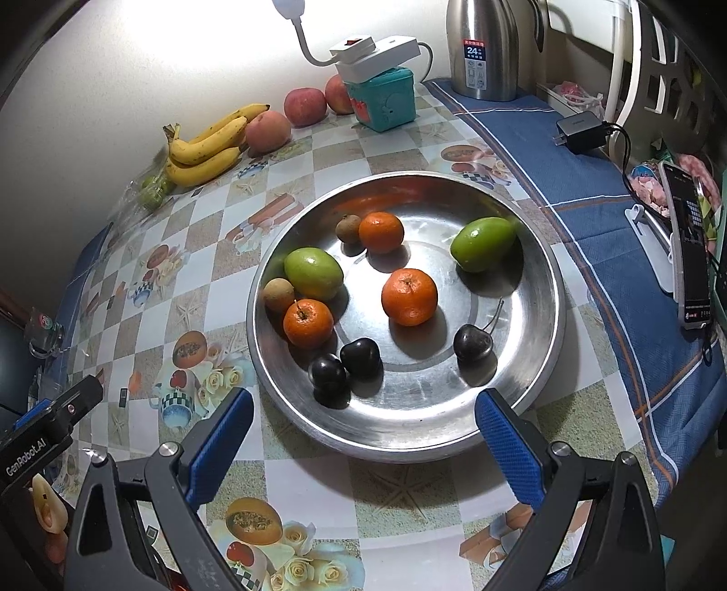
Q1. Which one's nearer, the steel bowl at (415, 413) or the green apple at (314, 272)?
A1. The steel bowl is in front.

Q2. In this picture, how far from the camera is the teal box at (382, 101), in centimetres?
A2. Around 28.8 cm.

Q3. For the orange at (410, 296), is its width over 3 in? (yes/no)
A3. no

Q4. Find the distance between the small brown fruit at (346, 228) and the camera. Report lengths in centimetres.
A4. Somewhere near 23.8 cm.

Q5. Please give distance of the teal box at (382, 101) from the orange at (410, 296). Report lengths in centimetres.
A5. Approximately 28.8 cm.

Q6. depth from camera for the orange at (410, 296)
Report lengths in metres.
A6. 0.178 m or so.

